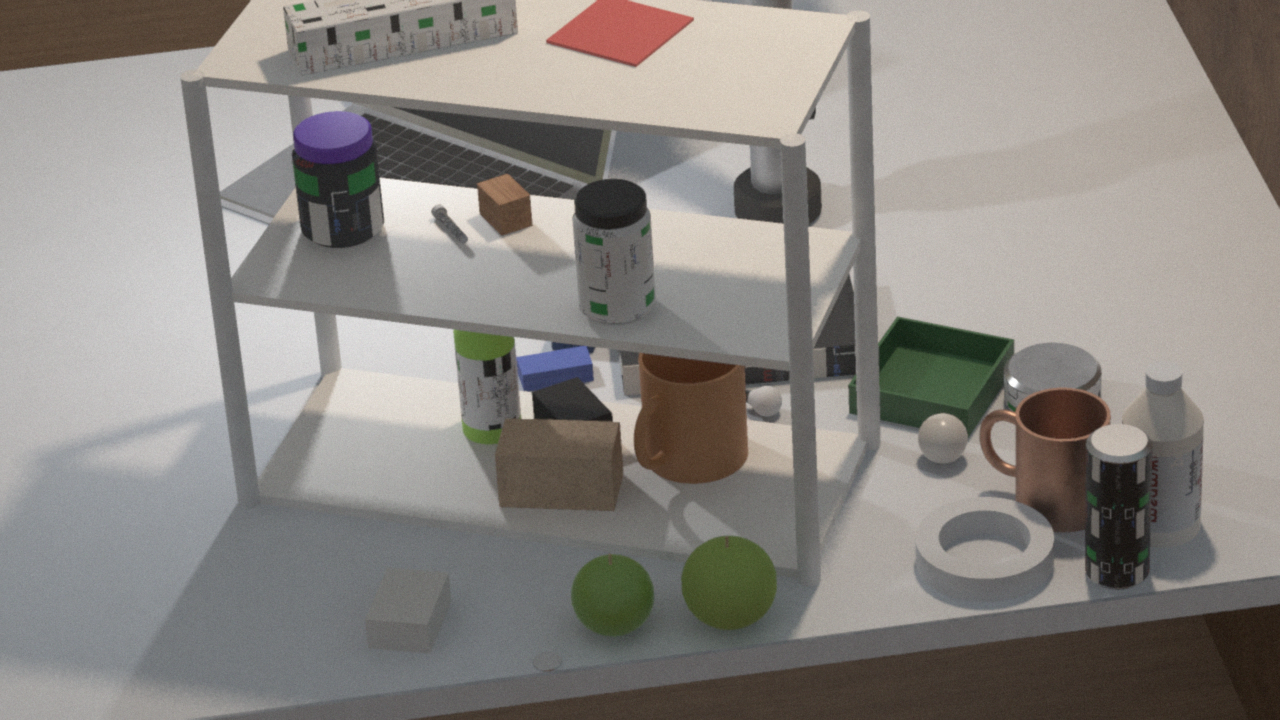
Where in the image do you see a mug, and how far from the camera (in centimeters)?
(691, 419), 334.3 centimeters

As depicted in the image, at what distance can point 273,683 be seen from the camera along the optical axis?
3.195 m

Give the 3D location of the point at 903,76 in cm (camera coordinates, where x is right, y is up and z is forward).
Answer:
(26.4, 28.4, 396.3)

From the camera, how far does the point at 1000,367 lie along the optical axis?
3.478m

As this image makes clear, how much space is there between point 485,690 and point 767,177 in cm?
72.5

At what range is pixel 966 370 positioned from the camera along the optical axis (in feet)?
11.524

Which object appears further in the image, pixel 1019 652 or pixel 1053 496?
pixel 1019 652

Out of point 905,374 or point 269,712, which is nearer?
point 269,712

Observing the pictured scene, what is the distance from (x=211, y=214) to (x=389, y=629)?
0.370 m

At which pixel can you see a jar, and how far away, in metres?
(613, 252), 3.169 metres

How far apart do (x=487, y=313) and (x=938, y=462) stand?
428 millimetres

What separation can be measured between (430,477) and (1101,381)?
591 mm

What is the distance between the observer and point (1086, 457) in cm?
319.0

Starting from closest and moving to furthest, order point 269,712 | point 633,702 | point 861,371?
point 269,712 → point 861,371 → point 633,702

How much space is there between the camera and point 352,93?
3.139 metres

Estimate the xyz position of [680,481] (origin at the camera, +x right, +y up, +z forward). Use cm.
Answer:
(3.5, -10.4, 338.1)

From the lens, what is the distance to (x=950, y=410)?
11.227 feet

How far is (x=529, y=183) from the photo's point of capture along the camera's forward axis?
3803 mm

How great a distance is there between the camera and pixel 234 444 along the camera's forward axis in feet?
11.040
